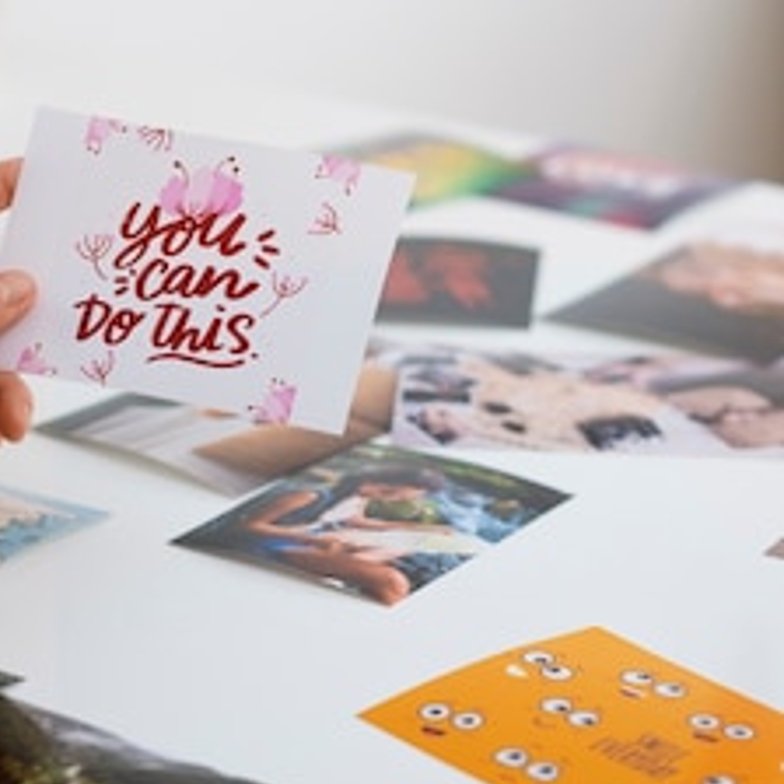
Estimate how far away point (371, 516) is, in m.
1.14
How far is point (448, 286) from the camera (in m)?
1.47
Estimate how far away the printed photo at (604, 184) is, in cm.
167.1
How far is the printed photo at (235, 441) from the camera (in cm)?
124.4
